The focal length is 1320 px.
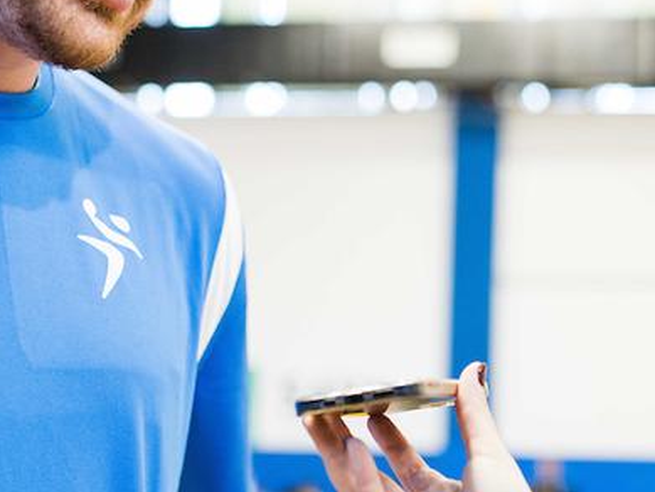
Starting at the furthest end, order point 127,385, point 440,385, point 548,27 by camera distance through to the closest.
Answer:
1. point 548,27
2. point 127,385
3. point 440,385

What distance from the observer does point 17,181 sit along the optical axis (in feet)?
4.72

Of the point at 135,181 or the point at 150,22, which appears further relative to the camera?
the point at 150,22

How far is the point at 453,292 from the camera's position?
38.3ft

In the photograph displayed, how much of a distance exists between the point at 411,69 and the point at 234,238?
373 inches

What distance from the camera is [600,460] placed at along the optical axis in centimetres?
1129

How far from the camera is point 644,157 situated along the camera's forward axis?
1141cm

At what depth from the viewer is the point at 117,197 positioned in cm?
155

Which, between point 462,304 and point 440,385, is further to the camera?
point 462,304

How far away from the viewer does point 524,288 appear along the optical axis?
1159cm

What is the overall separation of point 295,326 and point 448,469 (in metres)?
2.09

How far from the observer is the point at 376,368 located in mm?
11923

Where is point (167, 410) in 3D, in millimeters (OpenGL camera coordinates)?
(-169, -177, -1485)

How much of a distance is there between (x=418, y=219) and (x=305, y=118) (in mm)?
1416

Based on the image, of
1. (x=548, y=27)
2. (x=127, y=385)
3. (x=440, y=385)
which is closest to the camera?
(x=440, y=385)

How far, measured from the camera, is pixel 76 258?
1448 millimetres

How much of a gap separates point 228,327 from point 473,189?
397 inches

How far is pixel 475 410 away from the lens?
1224 millimetres

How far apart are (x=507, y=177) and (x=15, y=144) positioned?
10.4m

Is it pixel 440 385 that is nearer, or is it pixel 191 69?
pixel 440 385

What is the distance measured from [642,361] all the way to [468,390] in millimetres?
10543

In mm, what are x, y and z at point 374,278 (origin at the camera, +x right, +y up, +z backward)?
(433, -297, -12043)

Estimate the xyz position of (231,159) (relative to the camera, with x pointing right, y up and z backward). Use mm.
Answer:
(-862, 800, -12352)
